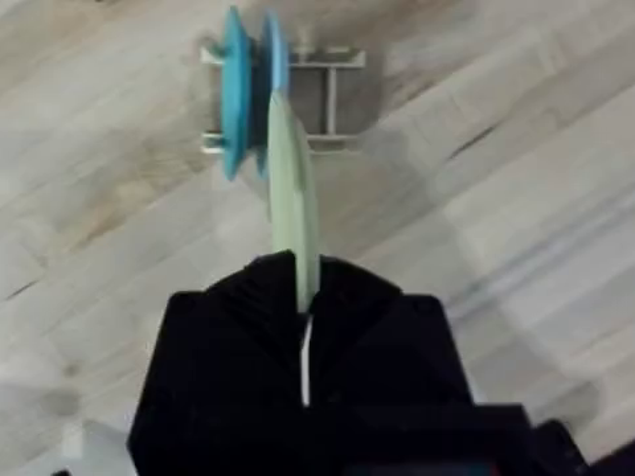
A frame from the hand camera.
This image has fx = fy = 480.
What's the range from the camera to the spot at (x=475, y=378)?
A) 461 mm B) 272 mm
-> A) 461 mm
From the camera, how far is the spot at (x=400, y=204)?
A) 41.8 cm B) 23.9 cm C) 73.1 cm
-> A) 41.8 cm
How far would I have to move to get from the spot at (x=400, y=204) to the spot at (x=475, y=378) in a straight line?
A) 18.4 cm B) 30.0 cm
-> A) 18.4 cm
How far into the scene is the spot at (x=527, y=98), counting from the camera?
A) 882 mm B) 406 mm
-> B) 406 mm
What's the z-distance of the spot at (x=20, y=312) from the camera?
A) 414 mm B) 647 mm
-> A) 414 mm
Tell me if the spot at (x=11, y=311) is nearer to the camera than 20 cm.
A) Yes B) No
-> B) No
